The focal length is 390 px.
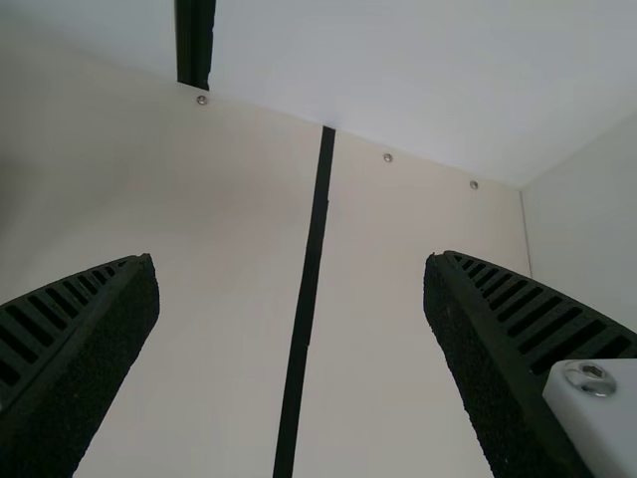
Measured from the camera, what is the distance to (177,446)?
1.096ft

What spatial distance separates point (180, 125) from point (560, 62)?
1.402 feet

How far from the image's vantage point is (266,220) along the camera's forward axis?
1.473 ft

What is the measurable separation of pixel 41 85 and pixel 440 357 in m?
0.54

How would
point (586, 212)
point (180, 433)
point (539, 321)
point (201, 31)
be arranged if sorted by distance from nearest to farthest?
point (539, 321)
point (180, 433)
point (201, 31)
point (586, 212)

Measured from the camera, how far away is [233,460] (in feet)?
1.12

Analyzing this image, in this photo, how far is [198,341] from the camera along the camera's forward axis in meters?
0.37

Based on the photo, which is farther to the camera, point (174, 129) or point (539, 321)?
point (174, 129)

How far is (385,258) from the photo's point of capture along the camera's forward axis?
478mm

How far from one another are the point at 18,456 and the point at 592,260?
0.55 metres

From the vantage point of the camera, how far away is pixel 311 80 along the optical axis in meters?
0.47

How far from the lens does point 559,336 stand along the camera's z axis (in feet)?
0.24

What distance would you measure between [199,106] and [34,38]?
19.9 cm

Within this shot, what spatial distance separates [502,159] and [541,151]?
0.05 m

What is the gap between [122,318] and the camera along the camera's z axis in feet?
0.31

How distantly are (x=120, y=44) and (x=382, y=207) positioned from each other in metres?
0.37

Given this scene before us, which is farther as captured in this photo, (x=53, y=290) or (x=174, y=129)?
(x=174, y=129)

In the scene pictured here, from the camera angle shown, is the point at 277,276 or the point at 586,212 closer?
the point at 277,276

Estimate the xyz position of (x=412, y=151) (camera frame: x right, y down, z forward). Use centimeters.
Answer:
(13.3, -12.4, 55.8)

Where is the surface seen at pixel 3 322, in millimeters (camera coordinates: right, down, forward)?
(-63, 17, 77)

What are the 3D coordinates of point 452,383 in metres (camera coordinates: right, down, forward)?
(0.150, 0.164, 0.439)

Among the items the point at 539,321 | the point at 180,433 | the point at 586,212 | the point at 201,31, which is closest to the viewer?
the point at 539,321

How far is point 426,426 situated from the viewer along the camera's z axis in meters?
0.41
